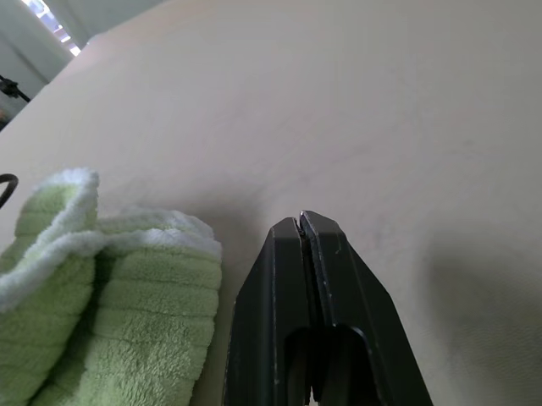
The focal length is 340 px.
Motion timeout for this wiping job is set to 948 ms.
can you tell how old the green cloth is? No, its age can't be told from a photo.
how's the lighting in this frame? Soft and a bit dim
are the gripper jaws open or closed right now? The gripper is closed, with its tips together.
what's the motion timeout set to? 948 ms
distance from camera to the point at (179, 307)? Looks like 122 millimetres.
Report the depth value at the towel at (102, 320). Close to 117 millimetres.
